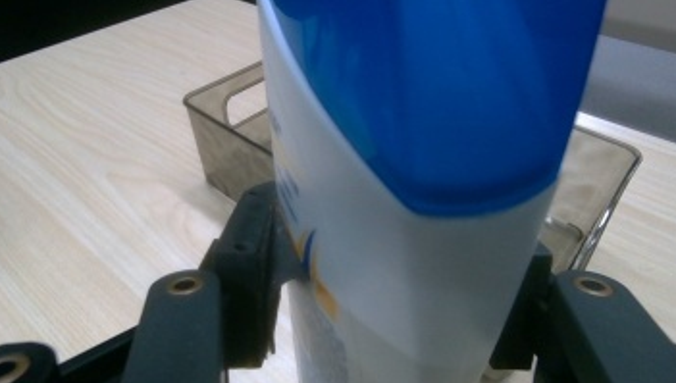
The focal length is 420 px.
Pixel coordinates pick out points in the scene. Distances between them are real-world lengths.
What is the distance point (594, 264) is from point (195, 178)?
304 millimetres

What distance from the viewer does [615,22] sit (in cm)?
129.7

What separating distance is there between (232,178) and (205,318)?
247 mm

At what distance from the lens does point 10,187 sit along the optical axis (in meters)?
0.327

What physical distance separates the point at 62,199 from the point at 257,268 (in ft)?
1.054

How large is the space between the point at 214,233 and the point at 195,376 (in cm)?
26.1

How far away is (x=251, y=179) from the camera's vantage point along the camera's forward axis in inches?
10.99

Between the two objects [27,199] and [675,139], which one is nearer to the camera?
[27,199]

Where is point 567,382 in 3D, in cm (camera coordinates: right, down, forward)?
(3.5, 2.9, 6.6)

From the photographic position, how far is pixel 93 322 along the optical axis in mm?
248

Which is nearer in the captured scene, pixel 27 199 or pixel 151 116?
pixel 27 199

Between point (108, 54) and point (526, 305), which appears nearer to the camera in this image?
point (526, 305)

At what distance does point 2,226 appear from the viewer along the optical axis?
0.982 ft

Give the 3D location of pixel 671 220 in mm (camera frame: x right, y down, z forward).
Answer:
(254, 22, 327)

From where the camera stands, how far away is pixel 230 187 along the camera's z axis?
12.33 inches

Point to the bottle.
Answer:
(416, 193)

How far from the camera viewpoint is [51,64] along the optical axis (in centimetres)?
47.4

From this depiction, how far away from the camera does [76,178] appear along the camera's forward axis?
33.8 cm

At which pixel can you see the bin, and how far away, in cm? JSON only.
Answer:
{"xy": [234, 135], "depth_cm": 25.9}
